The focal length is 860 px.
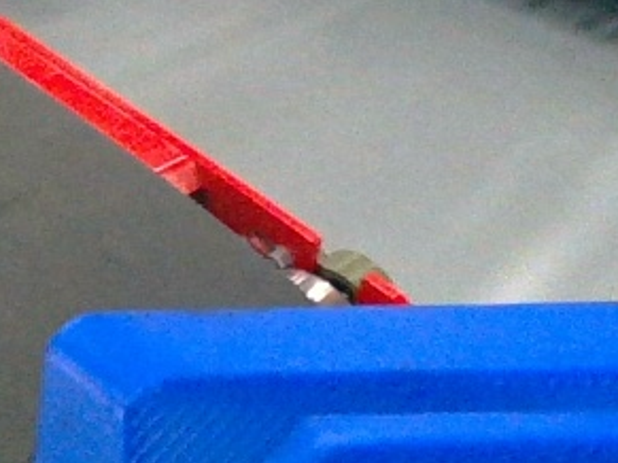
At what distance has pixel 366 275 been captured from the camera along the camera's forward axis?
0.493 meters

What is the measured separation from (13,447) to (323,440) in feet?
1.099

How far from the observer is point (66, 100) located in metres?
0.570

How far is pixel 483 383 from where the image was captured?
6.9 cm

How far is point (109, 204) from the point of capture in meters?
0.484

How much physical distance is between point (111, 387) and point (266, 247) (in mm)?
448

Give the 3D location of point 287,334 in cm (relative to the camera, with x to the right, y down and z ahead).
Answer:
(-0.2, 0.9, 7.5)

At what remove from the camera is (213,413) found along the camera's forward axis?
0.068 meters

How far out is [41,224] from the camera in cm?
46.3

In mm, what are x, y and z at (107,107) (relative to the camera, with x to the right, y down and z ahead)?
(-136, -84, 569)

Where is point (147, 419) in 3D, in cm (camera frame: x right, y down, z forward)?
(-1.3, 1.5, 6.7)

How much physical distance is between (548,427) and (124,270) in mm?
402

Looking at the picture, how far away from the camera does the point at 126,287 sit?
43.7 centimetres

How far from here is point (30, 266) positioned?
437 mm

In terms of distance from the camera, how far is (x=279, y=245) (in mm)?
510
